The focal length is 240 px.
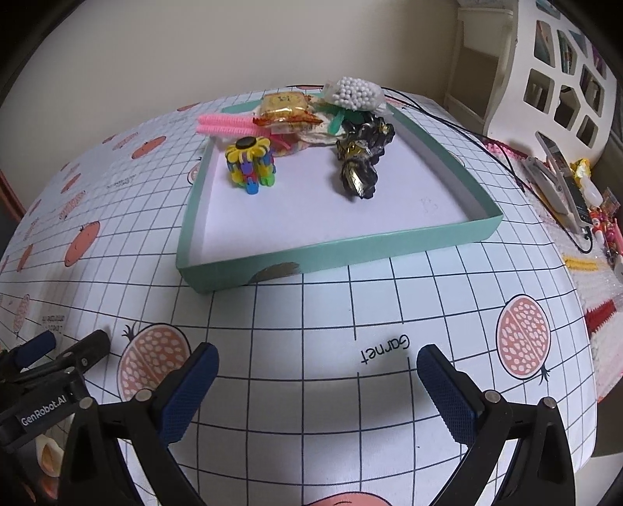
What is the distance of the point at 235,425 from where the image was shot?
0.103 m

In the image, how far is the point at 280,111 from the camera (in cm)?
15.9

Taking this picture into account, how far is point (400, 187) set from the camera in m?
0.195

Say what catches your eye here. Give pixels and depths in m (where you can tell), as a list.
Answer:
- dark shiny gold-and-black toy [361,155]: 0.174 m
- shallow green tray [343,254]: 0.140 m
- wrapped snack [286,109]: 0.161 m
- colourful block toy [251,166]: 0.168 m
- counter [311,311]: 0.138 m
- black cable [486,144]

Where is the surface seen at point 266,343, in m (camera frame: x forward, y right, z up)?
(0.128, -0.027, -0.039)

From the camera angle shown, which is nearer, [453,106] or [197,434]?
[197,434]

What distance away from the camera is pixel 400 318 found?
0.440ft

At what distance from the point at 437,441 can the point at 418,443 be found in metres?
0.011

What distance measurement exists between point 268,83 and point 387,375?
633 mm

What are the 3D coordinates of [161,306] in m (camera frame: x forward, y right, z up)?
(0.141, -0.108, -0.022)

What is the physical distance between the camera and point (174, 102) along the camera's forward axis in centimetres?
43.4

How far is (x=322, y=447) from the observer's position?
9.8cm

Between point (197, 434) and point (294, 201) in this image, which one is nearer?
point (197, 434)

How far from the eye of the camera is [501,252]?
0.521ft

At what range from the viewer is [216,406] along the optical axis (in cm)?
10.9

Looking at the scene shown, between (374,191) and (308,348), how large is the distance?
13.0 cm

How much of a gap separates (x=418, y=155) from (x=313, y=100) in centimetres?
13.4

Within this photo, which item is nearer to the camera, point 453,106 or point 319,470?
point 319,470
